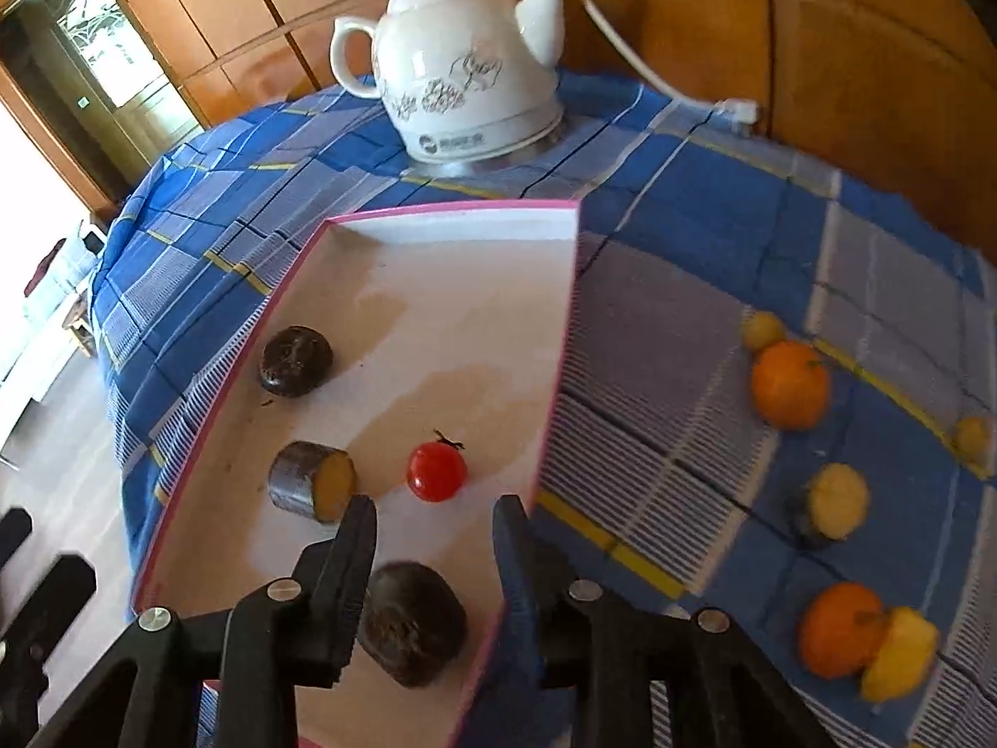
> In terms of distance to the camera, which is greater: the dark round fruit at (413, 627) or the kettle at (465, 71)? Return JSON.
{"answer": "kettle"}
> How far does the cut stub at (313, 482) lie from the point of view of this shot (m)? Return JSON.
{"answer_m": 0.180}
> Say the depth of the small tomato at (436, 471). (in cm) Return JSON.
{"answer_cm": 17.9}
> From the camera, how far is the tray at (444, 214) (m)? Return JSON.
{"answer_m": 0.269}
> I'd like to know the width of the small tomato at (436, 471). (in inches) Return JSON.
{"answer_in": 1.0}
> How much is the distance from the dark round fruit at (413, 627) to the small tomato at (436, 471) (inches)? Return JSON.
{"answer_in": 2.5}
